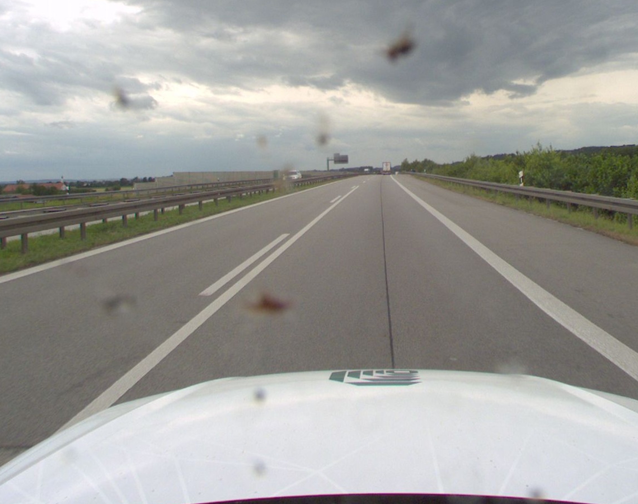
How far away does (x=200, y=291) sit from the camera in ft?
23.4

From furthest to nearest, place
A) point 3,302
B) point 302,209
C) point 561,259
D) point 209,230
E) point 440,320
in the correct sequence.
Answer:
point 302,209 > point 209,230 > point 561,259 > point 3,302 > point 440,320

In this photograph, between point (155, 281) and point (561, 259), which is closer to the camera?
point (155, 281)

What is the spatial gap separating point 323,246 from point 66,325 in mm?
5654

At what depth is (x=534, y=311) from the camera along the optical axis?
19.0 feet

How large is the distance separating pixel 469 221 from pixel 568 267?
22.7 feet

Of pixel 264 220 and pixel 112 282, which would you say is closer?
pixel 112 282

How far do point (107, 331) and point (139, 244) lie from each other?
6.56m

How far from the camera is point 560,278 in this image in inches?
283

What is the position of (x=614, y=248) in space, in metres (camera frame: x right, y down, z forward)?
(5.32, -0.05, 9.43)

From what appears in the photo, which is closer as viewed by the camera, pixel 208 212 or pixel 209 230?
pixel 209 230

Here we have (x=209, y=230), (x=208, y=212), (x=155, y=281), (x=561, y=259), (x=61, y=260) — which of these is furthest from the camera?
(x=208, y=212)

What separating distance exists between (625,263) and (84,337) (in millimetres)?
7347

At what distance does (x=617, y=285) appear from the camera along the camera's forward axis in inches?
266

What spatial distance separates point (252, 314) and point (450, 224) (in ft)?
30.9

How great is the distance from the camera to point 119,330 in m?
5.64

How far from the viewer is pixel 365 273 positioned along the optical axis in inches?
314

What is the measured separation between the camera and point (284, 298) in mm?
6657

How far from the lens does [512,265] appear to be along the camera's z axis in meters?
8.17

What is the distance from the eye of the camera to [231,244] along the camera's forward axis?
11.4 meters

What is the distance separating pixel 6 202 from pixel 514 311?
38.0 m

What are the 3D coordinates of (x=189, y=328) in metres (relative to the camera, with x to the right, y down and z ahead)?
(-1.22, 0.70, 5.55)

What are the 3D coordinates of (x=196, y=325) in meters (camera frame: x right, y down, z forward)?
(-1.17, 0.67, 5.65)
